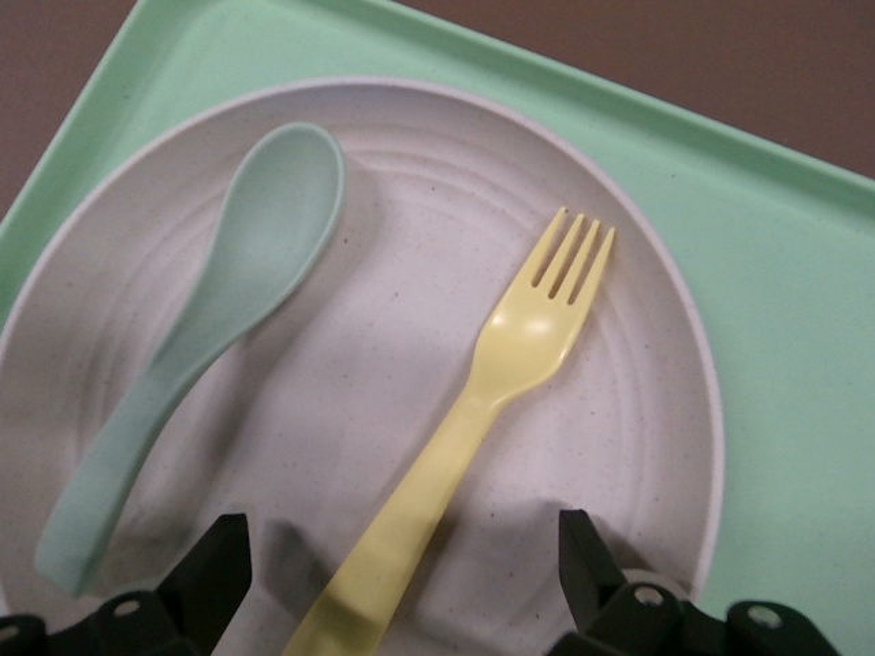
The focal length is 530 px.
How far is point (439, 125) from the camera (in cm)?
16.3
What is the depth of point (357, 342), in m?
0.17
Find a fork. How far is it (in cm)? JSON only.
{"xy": [533, 327], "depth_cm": 15.2}
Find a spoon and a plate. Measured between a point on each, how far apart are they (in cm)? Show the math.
Spoon: at (283, 198), depth ≈ 16.5 cm
Plate: at (308, 420), depth ≈ 16.6 cm
Gap in the image plane ≈ 7.0 cm
Depth gap = 16.6 - 16.5 = 0.1 cm
Total distance = √(gap in the image plane² + depth gap²) = √(7.0² + 0.1²) = 7.0 cm
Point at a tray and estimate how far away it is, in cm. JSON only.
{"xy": [767, 228], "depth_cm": 16.3}
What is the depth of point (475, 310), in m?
0.17
